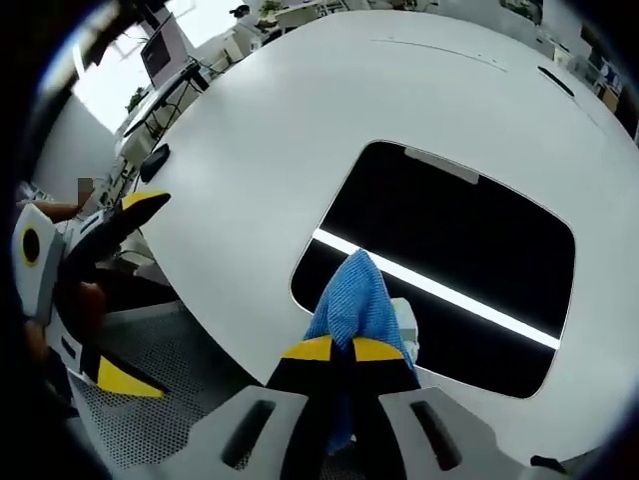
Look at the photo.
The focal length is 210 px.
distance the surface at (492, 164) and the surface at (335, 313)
Roughly 0.198 metres.
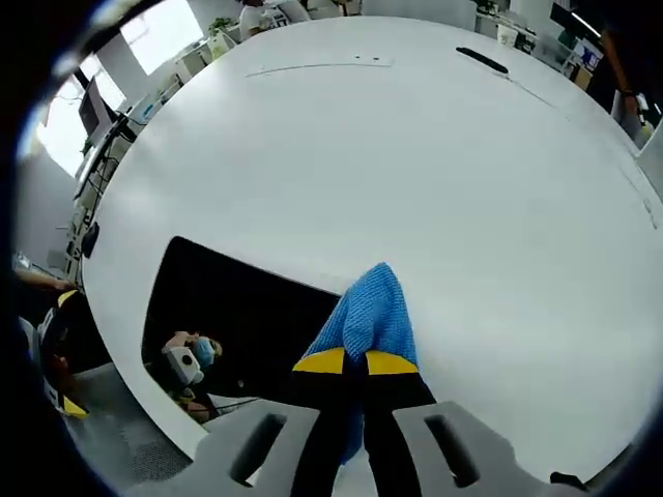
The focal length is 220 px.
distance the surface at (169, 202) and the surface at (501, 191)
Roughly 0.370 metres.
